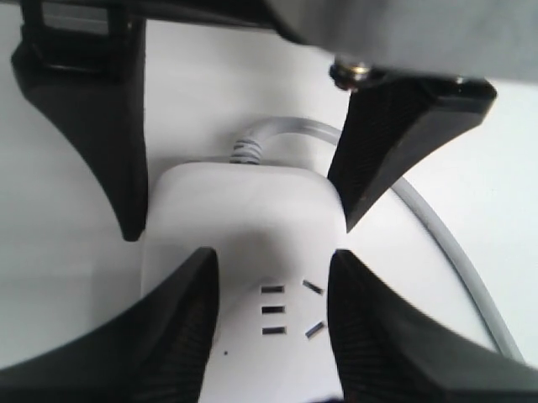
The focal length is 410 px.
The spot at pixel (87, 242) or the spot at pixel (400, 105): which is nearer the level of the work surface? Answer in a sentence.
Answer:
The spot at pixel (87, 242) is lower.
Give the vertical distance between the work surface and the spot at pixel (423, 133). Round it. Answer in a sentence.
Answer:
It's 0.07m up.
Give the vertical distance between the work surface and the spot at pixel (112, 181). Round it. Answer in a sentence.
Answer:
It's 0.04m up.
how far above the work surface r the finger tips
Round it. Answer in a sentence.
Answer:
The tips are 0.04m up.
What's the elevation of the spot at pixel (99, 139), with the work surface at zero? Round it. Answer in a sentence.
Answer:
Its height is 0.06m.
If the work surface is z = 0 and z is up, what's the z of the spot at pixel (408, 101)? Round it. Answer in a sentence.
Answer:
It's 0.07m up.
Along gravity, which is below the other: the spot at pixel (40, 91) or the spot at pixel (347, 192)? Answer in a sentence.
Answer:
The spot at pixel (347, 192) is lower.
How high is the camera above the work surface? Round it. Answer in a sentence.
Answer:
The camera is at 0.16m.
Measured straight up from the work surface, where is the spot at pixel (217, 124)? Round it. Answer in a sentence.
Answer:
It's 0.00m up.
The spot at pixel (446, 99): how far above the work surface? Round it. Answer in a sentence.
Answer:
Its height is 0.08m.
